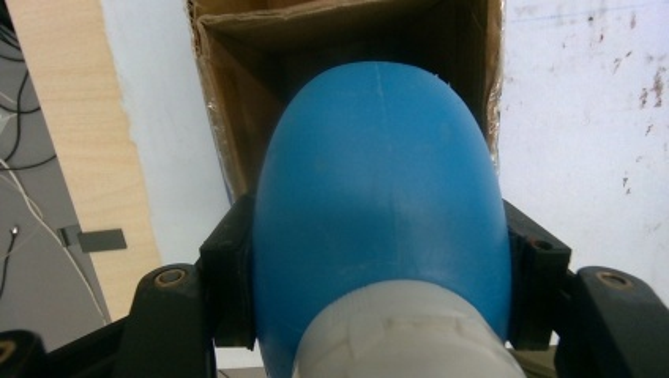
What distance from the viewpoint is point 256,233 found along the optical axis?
7.8 cm

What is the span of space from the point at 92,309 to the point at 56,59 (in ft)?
3.809

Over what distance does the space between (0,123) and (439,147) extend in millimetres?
1374

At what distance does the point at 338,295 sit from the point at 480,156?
0.046 m

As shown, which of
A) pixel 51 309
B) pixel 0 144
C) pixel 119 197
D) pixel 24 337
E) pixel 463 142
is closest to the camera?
pixel 24 337

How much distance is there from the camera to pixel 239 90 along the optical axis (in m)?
0.147

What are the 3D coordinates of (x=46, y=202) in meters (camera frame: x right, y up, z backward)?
(-0.900, -0.039, -1.061)

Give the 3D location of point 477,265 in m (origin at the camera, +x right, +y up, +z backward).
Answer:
(0.030, -0.016, -0.071)

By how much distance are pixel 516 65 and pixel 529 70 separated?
11 millimetres

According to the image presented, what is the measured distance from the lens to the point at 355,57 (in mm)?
267

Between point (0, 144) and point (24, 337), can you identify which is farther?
point (0, 144)

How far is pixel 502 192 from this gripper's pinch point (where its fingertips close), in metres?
0.226

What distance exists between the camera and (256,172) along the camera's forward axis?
15.0 centimetres

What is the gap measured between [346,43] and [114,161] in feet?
0.782

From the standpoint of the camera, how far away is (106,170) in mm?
321

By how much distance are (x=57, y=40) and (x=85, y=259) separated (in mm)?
1056

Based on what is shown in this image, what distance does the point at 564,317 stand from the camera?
72 mm

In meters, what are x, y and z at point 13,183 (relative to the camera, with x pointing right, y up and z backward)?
(-0.989, 0.019, -1.047)

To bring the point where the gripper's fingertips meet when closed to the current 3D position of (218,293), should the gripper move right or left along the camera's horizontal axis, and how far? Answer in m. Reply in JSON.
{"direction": "left", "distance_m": 0.035}

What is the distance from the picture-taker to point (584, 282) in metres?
0.066

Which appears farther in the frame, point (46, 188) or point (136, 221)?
point (46, 188)

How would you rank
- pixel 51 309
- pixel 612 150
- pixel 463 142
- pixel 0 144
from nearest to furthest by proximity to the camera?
1. pixel 463 142
2. pixel 612 150
3. pixel 0 144
4. pixel 51 309

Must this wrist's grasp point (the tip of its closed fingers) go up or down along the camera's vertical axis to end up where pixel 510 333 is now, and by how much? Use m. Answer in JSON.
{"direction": "down", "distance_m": 0.026}

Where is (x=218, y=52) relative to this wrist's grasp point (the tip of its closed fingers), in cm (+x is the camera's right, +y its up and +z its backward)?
(-5.2, 5.8, -1.2)

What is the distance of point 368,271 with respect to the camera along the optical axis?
6.6 cm

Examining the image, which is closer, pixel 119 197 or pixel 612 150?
pixel 612 150

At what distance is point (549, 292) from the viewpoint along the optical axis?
0.245 feet
